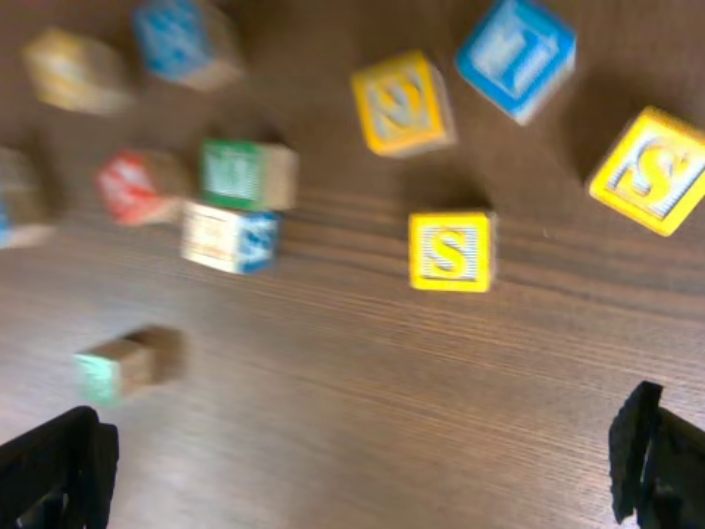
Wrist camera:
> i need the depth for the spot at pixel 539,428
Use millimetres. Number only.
223
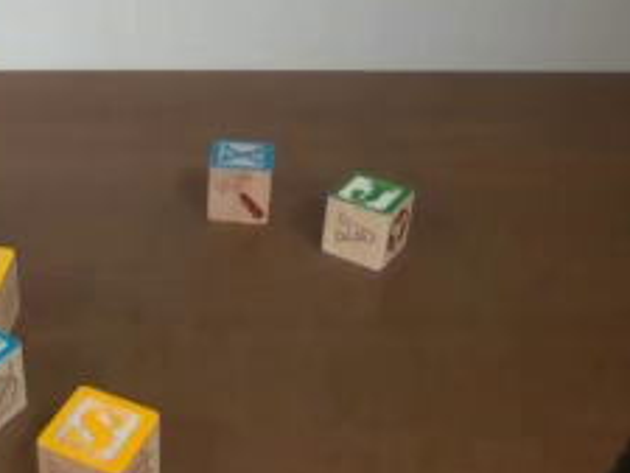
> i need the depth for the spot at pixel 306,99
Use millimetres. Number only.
620
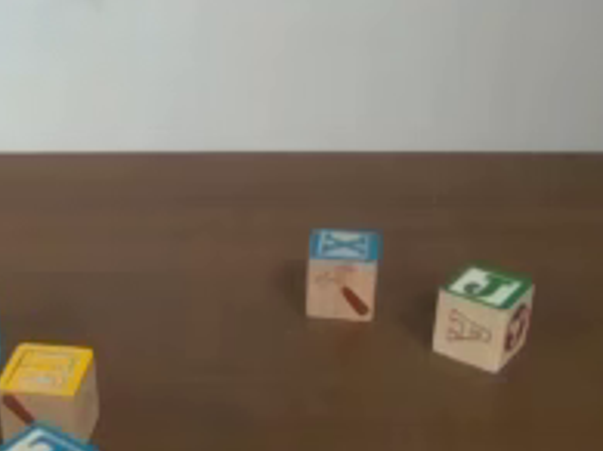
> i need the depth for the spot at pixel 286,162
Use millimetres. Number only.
646
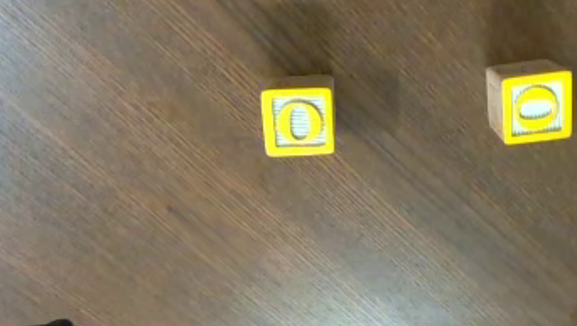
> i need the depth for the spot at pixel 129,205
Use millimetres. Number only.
303
